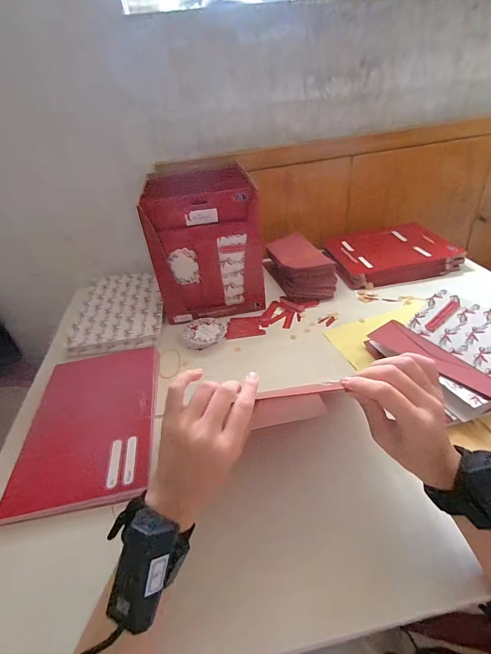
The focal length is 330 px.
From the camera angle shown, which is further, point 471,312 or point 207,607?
point 471,312

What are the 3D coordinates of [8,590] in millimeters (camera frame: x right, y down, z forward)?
(-285, 317, 395)

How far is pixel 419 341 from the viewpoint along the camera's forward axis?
0.51m

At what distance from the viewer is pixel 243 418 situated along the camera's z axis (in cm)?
27.5

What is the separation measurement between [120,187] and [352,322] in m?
0.59

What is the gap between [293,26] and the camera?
64.9 centimetres

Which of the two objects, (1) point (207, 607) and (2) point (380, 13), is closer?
(1) point (207, 607)

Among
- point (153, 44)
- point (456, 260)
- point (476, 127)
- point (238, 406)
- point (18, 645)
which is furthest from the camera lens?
point (476, 127)

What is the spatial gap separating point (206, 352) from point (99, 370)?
7.32 inches

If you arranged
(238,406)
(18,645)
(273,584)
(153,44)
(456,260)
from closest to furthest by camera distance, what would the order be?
(238,406) → (273,584) → (18,645) → (153,44) → (456,260)

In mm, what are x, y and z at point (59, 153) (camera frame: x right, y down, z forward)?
(-387, -361, 684)

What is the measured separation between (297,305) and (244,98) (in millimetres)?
455

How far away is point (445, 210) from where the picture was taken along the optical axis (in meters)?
0.95

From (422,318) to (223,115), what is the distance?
57.9 cm

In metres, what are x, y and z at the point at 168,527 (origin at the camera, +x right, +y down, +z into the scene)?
(-0.055, 0.143, 0.234)

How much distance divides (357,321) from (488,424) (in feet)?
0.87

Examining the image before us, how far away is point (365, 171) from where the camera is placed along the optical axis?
33.10 inches

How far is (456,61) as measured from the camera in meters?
0.74

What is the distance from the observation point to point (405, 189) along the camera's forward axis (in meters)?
0.88

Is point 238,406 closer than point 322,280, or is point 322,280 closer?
point 238,406

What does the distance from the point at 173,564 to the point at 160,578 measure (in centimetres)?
1.5

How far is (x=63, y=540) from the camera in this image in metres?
0.47

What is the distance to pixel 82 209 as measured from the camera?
2.488 ft
